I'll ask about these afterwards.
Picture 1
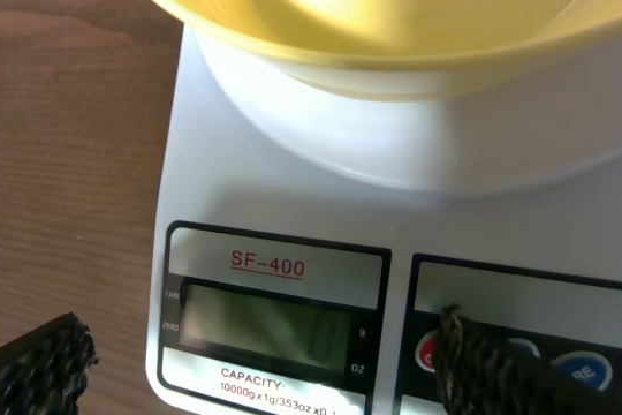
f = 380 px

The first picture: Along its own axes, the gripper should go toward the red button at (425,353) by 44 mm right and 6 mm down.
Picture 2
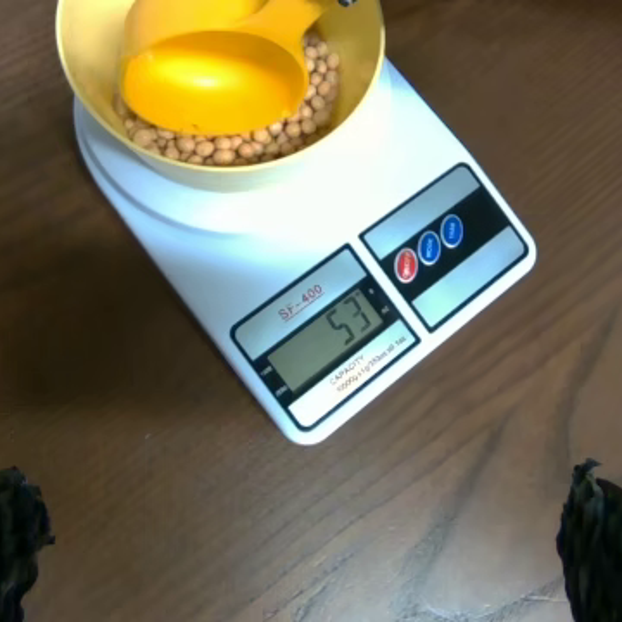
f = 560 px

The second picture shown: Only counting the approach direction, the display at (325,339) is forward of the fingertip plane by 144 mm.
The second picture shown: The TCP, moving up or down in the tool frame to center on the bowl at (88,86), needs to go 57 mm up.
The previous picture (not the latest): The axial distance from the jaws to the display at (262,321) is 15 mm.
